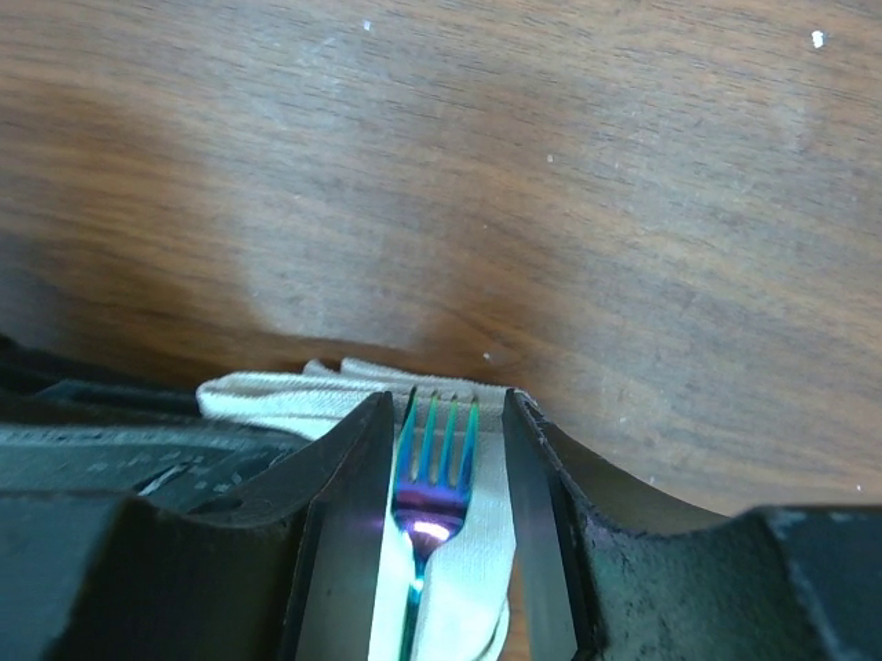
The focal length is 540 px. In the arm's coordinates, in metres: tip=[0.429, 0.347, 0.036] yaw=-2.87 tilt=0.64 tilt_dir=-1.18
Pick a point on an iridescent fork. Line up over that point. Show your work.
Iridescent fork: at (444, 475)
Going straight down, the gripper lands at: (451, 388)
Gap right in the image: about -0.001 m
Gap up in the image: about -0.023 m
Image right, in the arm's axes = (cos(yaw), sin(yaw)) = (cos(-2.87), sin(-2.87)) = (-0.963, -0.268)
Image up, in the arm's axes = (-sin(yaw), cos(yaw)) = (0.268, -0.963)
Move = gap right * image right + gap up * image up = -0.001 * (-0.963, -0.268) + (-0.023) * (0.268, -0.963) = (-0.005, 0.022) m
New position = tip + move = (0.429, 0.347) + (-0.005, 0.022) = (0.424, 0.369) m
Length of the move = sqrt((-0.005)^2 + 0.022^2) = 0.023 m
Lined up to begin with (within 0.02 m)? 0.023 >= 0.02, so no
